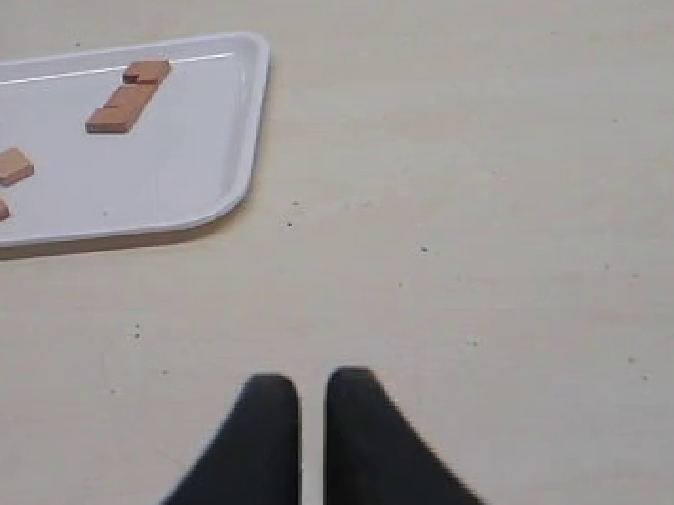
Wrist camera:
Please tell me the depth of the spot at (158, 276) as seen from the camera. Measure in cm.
~40.8 cm
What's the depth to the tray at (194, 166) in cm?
~47.3 cm
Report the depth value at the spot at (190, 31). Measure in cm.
~59.9 cm
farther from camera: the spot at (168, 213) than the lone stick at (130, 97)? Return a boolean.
false
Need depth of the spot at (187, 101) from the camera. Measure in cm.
~52.4 cm
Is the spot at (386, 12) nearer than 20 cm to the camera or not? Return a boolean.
false
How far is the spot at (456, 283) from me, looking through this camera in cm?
~38.6 cm
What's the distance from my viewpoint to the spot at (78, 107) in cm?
~53.2 cm
